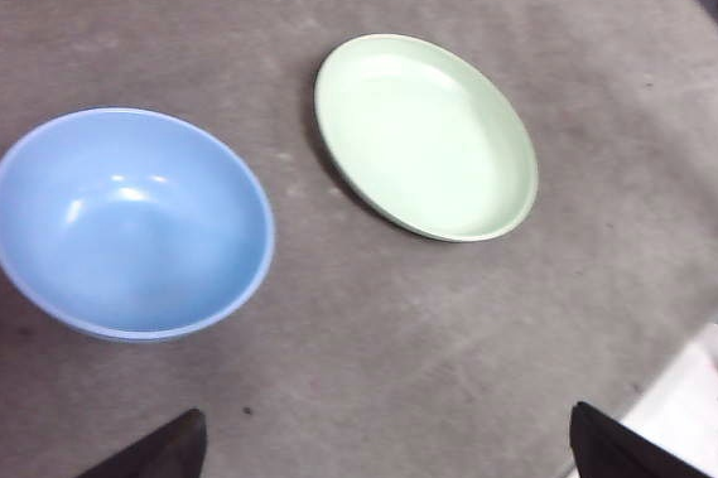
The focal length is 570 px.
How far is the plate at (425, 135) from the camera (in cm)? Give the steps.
True size ≈ 20.1 cm
Edge pixels: (329, 55), (520, 222)
Size in the image = √((520 − 329)² + (222 − 55)²) = 254 px
Distance = focal length × true size / size in the image = 570 × 20.1 / 254 = 45.1 cm
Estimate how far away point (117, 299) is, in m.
0.319
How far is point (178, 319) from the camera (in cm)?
31.8
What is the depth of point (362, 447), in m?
0.355
